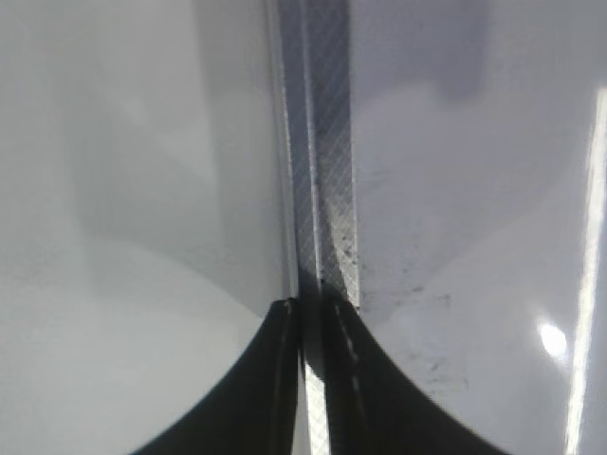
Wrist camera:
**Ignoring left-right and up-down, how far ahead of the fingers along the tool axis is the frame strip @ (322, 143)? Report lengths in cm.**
0.5 cm.

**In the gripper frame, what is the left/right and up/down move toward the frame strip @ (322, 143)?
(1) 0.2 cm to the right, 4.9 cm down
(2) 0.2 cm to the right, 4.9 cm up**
(2)

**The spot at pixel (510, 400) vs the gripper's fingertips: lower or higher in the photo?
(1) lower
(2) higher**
(1)

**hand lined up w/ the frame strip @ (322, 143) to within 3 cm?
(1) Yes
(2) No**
(2)

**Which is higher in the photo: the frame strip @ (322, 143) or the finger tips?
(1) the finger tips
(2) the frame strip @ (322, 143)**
(2)

